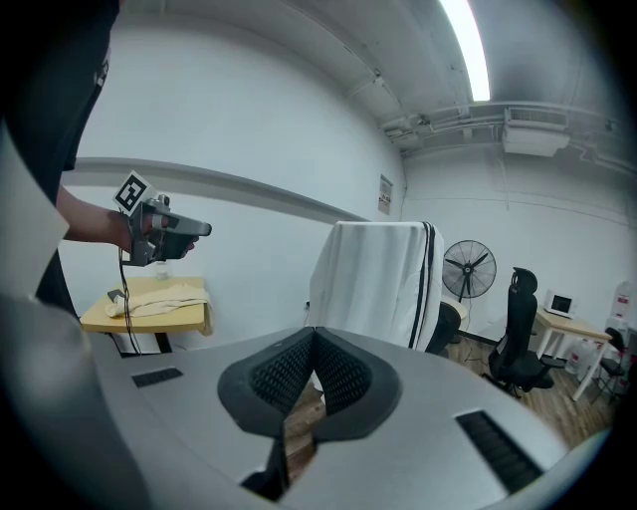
(1) Which one's nearer, the spot at pixel x=457, y=248 or the garment at pixel x=383, y=281?
Solution: The garment at pixel x=383, y=281.
(2) Which one's nearer, the spot at pixel x=303, y=312 or the spot at pixel x=310, y=142?
Solution: The spot at pixel x=310, y=142.
(3) Which one's nearer, the spot at pixel x=368, y=258 or the spot at pixel x=296, y=167?
Solution: The spot at pixel x=368, y=258.
(4) Based on this photo, what's the distance between the spot at pixel x=310, y=142 and the spot at pixel x=226, y=323?
Solution: 5.9 ft.
(5) How far from the spot at pixel x=457, y=248 is the garment at pixel x=383, y=281?
Solution: 7.6 ft.
(6) How far do you reckon the spot at pixel x=303, y=312 is from the spot at pixel x=296, y=167?
Solution: 4.9 ft.
(7) is the spot at pixel x=279, y=243 closer than 8 ft to the camera
Solution: Yes.
